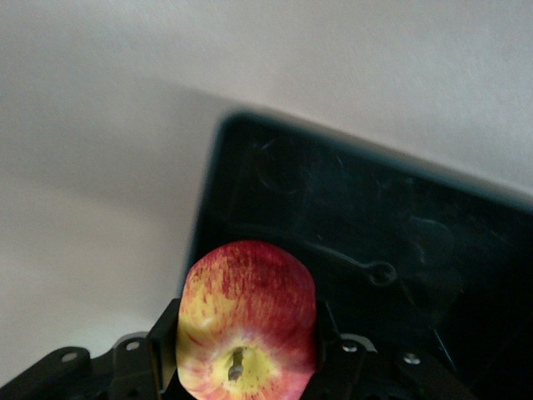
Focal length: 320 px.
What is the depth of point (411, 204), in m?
0.270
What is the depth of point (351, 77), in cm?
24.0
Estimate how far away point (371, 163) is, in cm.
26.1
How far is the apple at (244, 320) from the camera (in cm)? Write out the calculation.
Real span ≈ 5.8 cm
Edges: (178, 320), (316, 320)
Span in the image = 316 - 178 = 138 px
Depth = focal length · real span / span in the image = 320 · 5.8 / 138 = 13.4 cm
